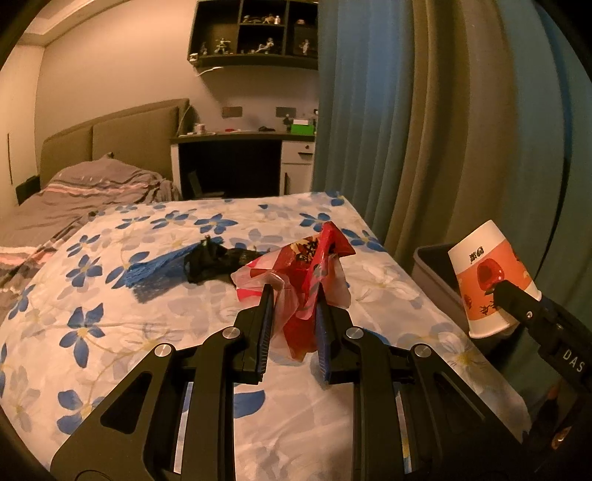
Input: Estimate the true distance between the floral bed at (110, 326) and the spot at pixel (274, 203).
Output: 51.3 cm
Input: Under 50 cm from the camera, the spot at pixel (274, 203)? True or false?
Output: false
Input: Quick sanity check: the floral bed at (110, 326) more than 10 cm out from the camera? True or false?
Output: true
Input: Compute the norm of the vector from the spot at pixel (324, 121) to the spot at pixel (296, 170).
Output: 39.2 cm
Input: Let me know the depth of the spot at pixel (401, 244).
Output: 56.4 cm
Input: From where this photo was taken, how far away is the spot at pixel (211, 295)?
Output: 29.8 cm
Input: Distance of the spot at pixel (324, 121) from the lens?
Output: 116.0 cm
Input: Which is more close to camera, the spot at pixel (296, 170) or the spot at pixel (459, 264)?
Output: the spot at pixel (459, 264)
